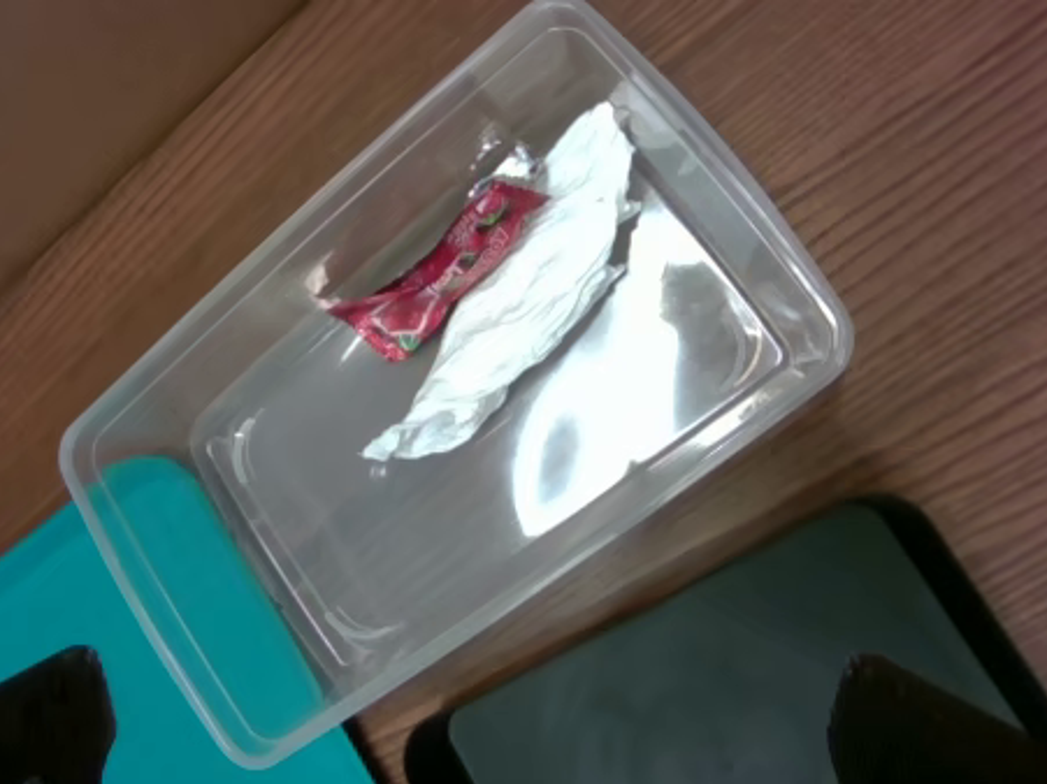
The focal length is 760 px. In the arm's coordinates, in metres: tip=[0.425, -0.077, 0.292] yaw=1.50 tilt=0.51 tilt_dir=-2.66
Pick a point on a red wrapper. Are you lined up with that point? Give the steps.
Red wrapper: pixel (393, 316)
Where the gripper would land: (634, 483)
Error right in the picture: about -0.119 m
Error up in the picture: about 0.085 m
Picture right, in the arm's axes = (cos(yaw), sin(yaw)) = (cos(1.50), sin(1.50)) = (0.071, 0.997)
Picture up, in the arm's axes = (-sin(yaw), cos(yaw)) = (-0.997, 0.071)
Move = error right * picture right + error up * picture up = -0.119 * (0.071, 0.997) + 0.085 * (-0.997, 0.071) = (-0.093, -0.113) m
New position = tip + move = (0.425, -0.077) + (-0.093, -0.113) = (0.332, -0.190) m
Distance to move = sqrt((-0.093)^2 + (-0.113)^2) = 0.146 m
Lined up (within 0.02 m)? 0.146 >= 0.02, so no
